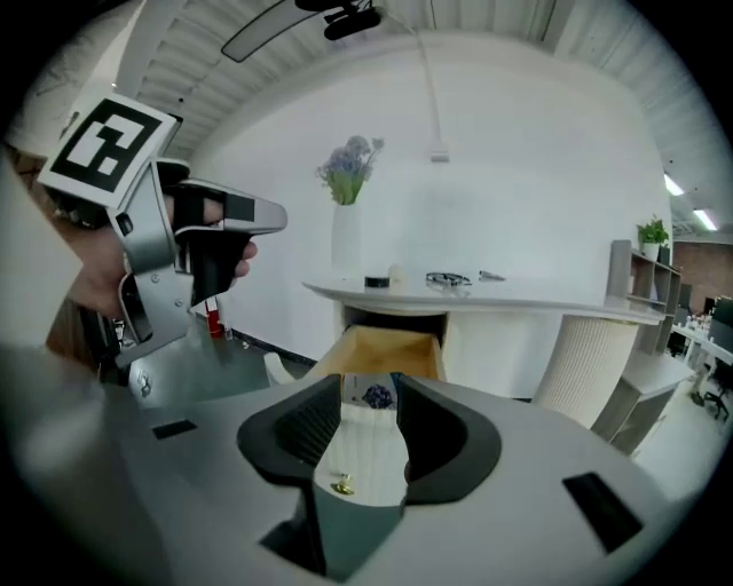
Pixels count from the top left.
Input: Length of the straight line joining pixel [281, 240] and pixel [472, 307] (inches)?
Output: approx. 47 in
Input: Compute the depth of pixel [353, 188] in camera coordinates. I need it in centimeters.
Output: approx. 35 cm
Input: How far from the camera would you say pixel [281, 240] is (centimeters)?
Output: approx. 109 cm
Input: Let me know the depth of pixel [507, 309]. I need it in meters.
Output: approx. 0.25 m
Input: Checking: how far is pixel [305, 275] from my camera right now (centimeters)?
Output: approx. 106 cm
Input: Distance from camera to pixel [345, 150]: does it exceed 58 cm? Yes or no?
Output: no
